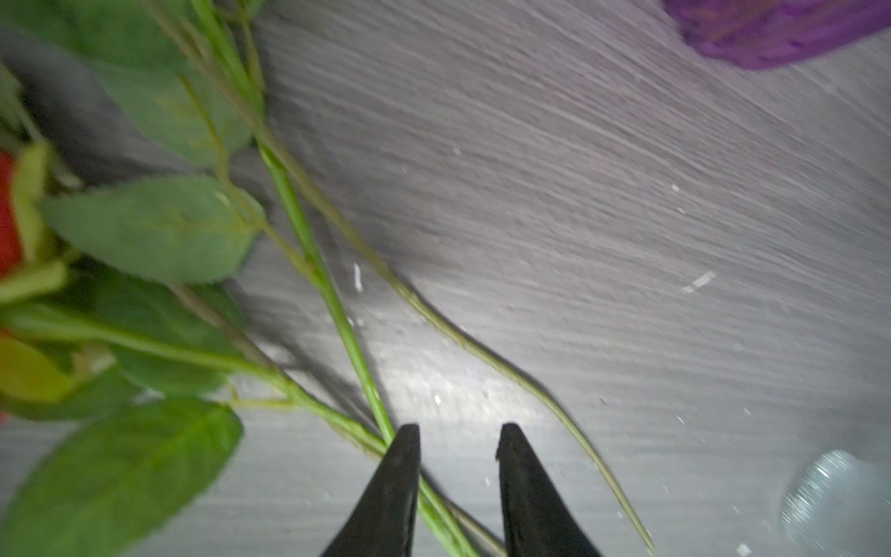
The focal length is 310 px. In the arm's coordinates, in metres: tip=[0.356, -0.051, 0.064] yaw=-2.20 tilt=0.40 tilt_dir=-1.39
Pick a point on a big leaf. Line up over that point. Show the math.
Big leaf: at (168, 229)
Where the gripper would land: (424, 366)
Offset right in the image: about -0.083 m
Offset up in the image: about 0.061 m
Image right, in the arm's axes = (cos(yaw), sin(yaw)) = (cos(-2.20), sin(-2.20)) = (-0.589, -0.808)
Image up, in the arm's axes = (-sin(yaw), cos(yaw)) = (0.808, -0.589)
Move = offset right * image right + offset up * image up = -0.083 * (-0.589, -0.808) + 0.061 * (0.808, -0.589) = (0.098, 0.031) m
Target = tip + move = (0.356, -0.051) + (0.098, 0.031) = (0.454, -0.020) m
Length of the move = sqrt(0.098^2 + 0.031^2) = 0.103 m
Lined up before moving (within 0.02 m)? 0.103 >= 0.02, so no
